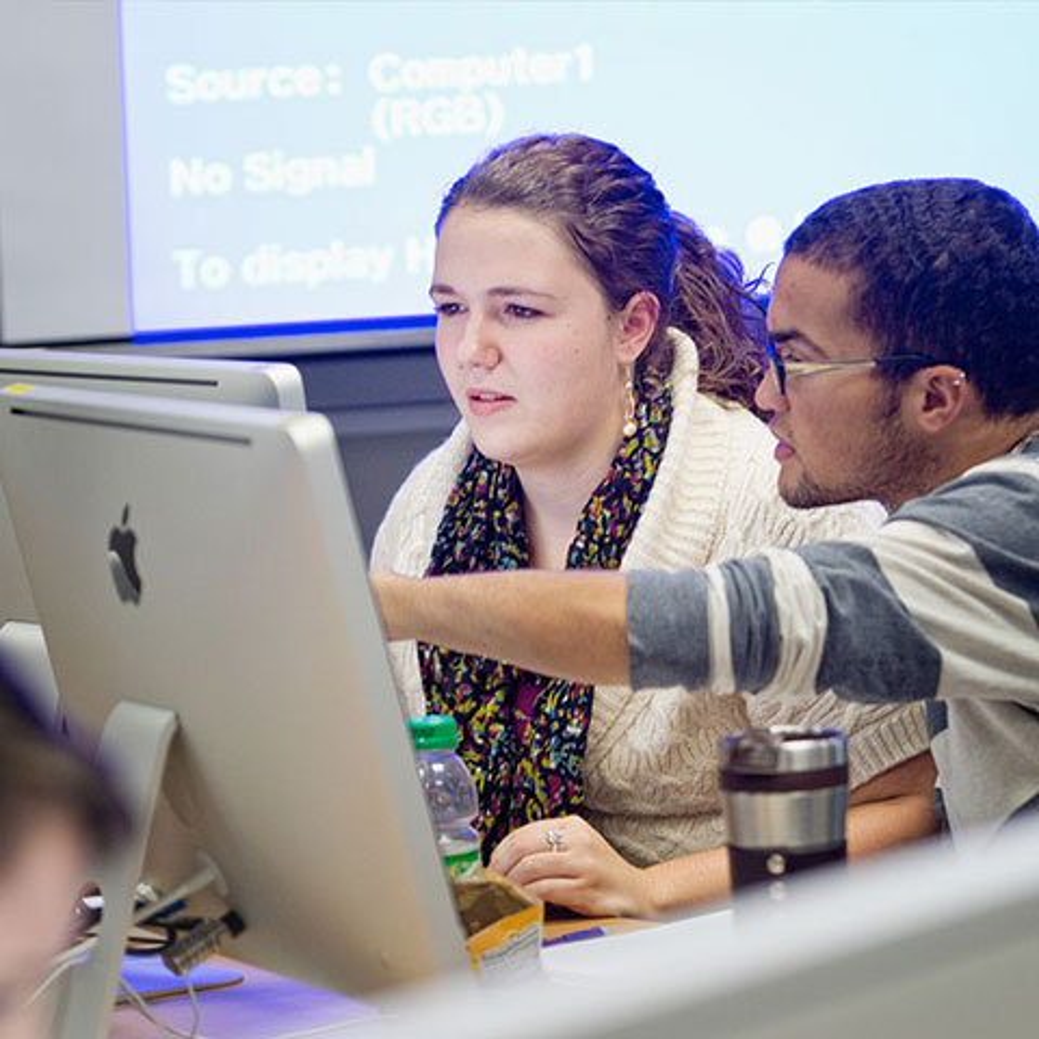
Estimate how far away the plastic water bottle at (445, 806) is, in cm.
298.8
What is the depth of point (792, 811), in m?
2.337
